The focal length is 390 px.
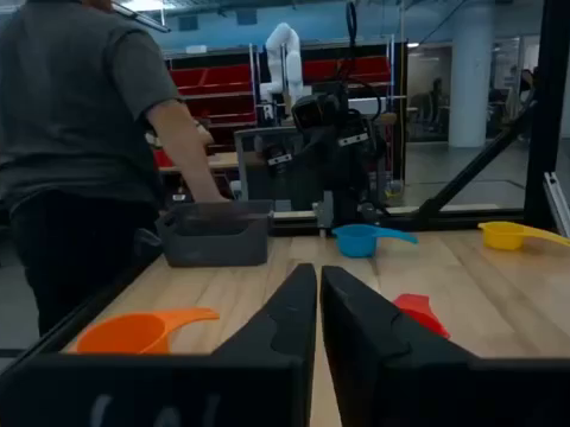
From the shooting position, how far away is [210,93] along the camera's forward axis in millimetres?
3390

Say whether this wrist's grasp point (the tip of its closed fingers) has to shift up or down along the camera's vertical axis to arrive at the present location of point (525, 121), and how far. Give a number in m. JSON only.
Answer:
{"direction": "up", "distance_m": 0.189}

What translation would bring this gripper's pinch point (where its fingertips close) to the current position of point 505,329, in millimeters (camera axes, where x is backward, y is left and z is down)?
(-320, -239, 111)

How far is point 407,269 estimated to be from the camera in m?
0.590

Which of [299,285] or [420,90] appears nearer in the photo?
[299,285]

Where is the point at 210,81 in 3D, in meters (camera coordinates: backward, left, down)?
(-3.407, 0.656, -1.169)

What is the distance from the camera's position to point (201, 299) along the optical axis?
54.1 centimetres

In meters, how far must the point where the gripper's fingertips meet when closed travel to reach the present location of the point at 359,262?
0.537

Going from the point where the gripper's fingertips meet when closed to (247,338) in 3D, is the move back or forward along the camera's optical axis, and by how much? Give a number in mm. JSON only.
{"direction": "back", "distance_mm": 46}

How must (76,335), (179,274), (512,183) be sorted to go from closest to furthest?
(76,335), (179,274), (512,183)

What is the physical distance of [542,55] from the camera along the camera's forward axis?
664 millimetres

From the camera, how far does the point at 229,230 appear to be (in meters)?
0.739

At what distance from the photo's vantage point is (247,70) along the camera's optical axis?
133.07 inches

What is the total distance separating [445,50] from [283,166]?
4703 millimetres

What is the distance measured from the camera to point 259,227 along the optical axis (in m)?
0.638

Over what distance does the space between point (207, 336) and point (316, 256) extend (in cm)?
27.0

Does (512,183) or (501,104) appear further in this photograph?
(501,104)

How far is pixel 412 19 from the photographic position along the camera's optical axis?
441.3 cm

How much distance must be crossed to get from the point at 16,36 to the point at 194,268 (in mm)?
575

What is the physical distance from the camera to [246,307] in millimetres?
510

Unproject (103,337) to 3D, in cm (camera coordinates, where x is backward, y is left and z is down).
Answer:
(-39.3, 18.6, 12.8)

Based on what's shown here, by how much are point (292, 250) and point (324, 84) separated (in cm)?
29.8

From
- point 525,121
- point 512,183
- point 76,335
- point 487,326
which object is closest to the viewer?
point 487,326

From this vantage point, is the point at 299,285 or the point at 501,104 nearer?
the point at 299,285

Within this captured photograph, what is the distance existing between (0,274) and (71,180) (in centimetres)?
268.3

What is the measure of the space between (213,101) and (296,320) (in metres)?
3.527

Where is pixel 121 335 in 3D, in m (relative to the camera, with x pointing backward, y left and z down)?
(-0.401, 0.171, 0.128)
